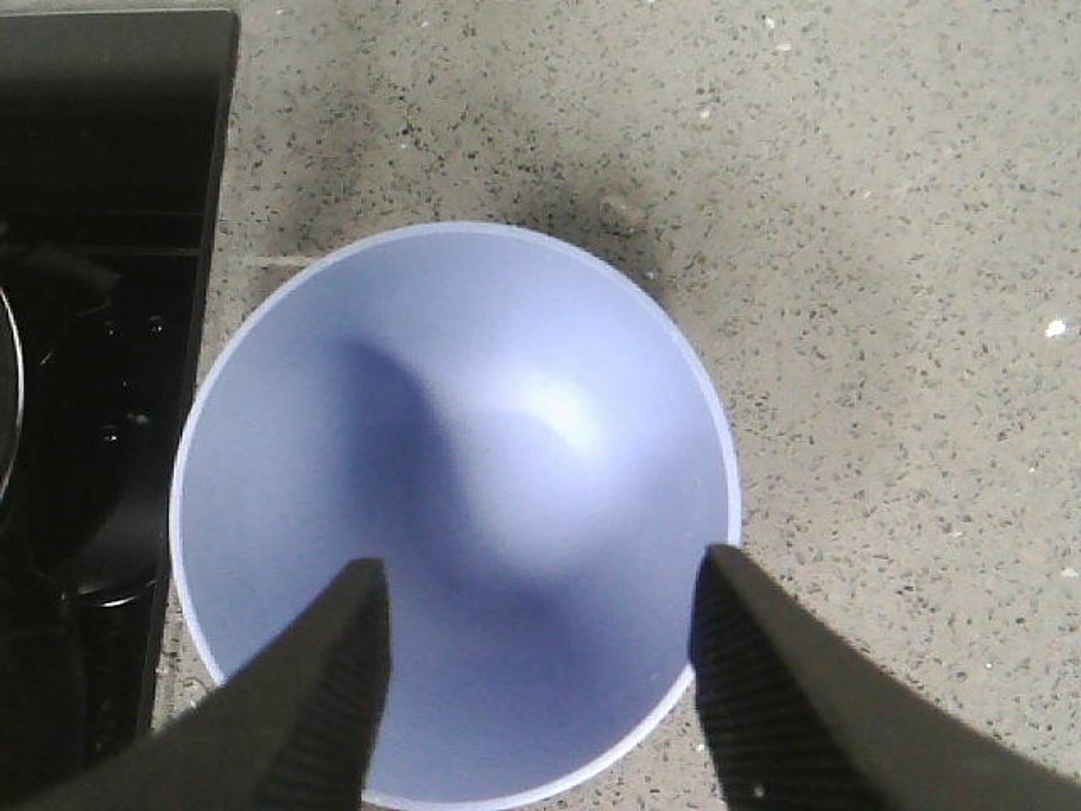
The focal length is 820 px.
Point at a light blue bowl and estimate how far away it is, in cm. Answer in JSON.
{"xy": [460, 404], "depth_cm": 27.8}
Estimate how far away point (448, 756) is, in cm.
21.9
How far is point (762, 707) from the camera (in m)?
0.09
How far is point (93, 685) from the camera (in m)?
0.29
